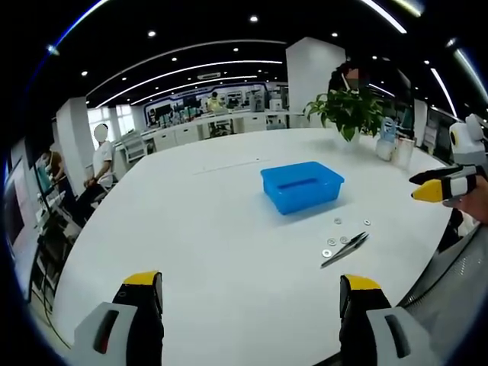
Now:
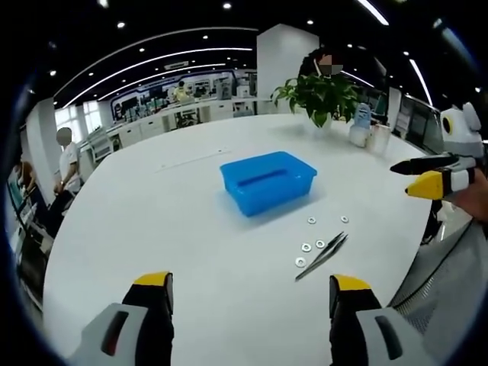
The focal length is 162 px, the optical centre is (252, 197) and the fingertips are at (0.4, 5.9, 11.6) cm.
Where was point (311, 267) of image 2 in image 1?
[335, 258]
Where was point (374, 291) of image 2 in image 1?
[384, 291]
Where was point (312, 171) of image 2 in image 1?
[340, 179]
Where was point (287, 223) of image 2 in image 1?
[317, 221]
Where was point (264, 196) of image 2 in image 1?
[298, 197]
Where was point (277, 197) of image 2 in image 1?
[309, 200]
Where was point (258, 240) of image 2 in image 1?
[290, 234]
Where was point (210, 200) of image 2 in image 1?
[248, 201]
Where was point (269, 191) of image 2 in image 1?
[303, 193]
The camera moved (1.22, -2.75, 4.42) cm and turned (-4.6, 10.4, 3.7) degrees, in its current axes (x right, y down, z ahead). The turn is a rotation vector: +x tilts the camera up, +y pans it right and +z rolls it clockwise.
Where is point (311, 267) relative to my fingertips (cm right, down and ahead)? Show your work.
Match in image 1: (335, 258)
Lens distortion: noticeable, but triangulation still works here
Without the rotation = (335, 258) rotated by (4.6, -10.4, -3.7) degrees = (302, 236)
Shift in y = 236 - 267 = -31 px
Pixels from centre = 236 - 197 = 39 px
Depth = (focal length × move down - pixels from centre × move ahead) / shift = (162 × (-2.75) - 39 × 4.42) / (-31) = (-445.5 - 172.38) / (-31) = -617.88 / (-31) = 19.9 cm
Right of the camera ≈ 8.1 cm
Down from the camera ≈ 9.8 cm
From the fingertips = (right, down, depth) - fingertips = (8.1, 9.8, 19.9) - (0.4, 5.9, 11.6) = (7.7, 3.9, 8.3) cm
If I closed now, would that point be between the fingertips? no
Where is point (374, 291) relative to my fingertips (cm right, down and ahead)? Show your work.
Match in image 1: (384, 291)
Lens distortion: too large to triangulate
Estimated depth ≈ 15.4 cm
Right of the camera ≈ 17.7 cm
Down from the camera ≈ 13.8 cm
From the fingertips = (right, down, depth) - fingertips = (17.7, 13.8, 15.4) - (0.4, 5.9, 11.6) = (17.3, 7.9, 3.8) cm
If I closed now, would that point be between the fingertips? no
